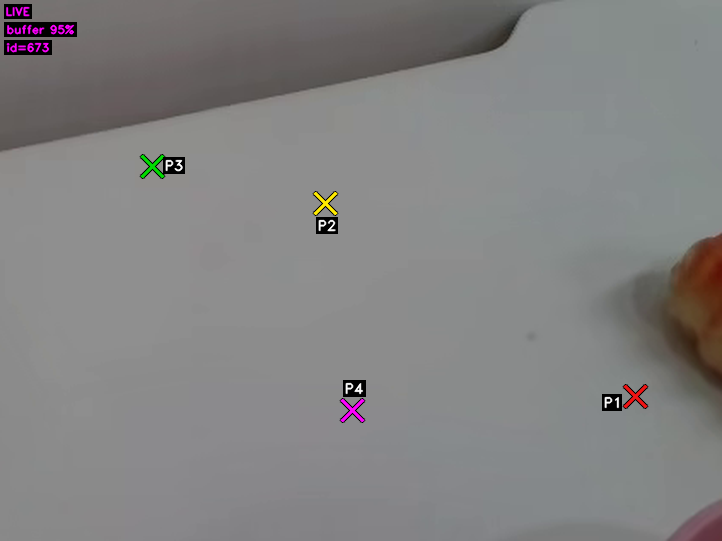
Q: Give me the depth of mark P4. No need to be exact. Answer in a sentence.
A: That's 32 centimeters.
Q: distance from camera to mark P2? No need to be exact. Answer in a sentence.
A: The camera is 37 centimeters from mark P2.
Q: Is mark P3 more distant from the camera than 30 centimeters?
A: Yes.
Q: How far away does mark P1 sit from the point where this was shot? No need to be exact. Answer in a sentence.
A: The camera is 36 centimeters from mark P1.
